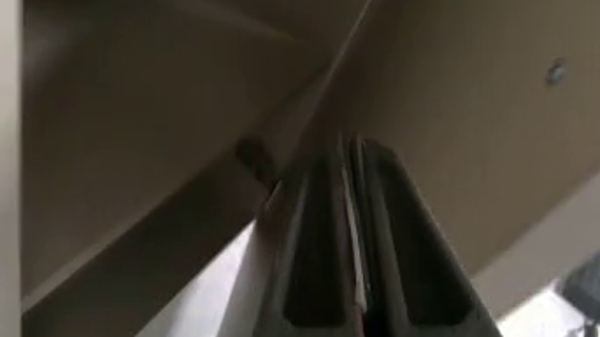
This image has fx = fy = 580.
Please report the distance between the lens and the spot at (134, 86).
The camera is 42.1cm from the spot at (134, 86).

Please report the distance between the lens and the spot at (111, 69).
The camera is 42.0cm from the spot at (111, 69).

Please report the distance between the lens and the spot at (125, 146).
The camera is 38.1cm from the spot at (125, 146).

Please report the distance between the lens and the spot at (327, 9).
The camera is 54.0cm from the spot at (327, 9).

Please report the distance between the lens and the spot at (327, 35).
The camera is 55.9cm from the spot at (327, 35).

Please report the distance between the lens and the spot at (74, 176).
The camera is 34.8cm from the spot at (74, 176).

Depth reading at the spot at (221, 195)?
That's 71.8cm.

